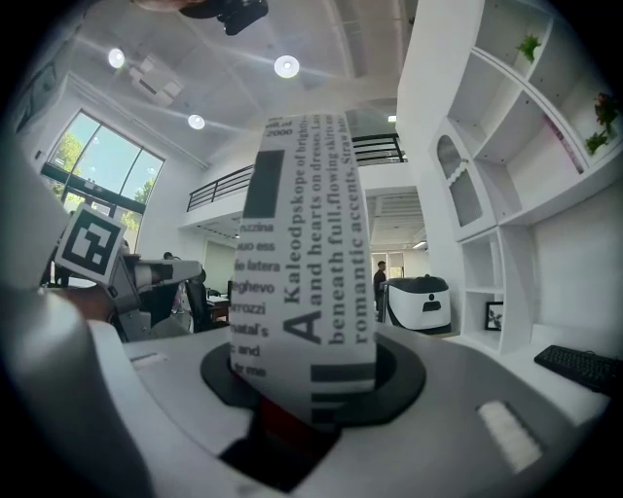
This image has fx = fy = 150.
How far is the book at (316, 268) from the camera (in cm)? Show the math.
True span ≈ 6.2 cm
Edges: (234, 270), (370, 267)
Span in pixels = √((370 - 234)² + (270 - 267)²) = 136 px
Depth = focal length · true span / span in pixels = 150 · 6.2 / 136 = 6.8 cm
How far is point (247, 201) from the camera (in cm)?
7.2
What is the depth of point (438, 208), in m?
1.224
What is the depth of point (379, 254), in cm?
582.3
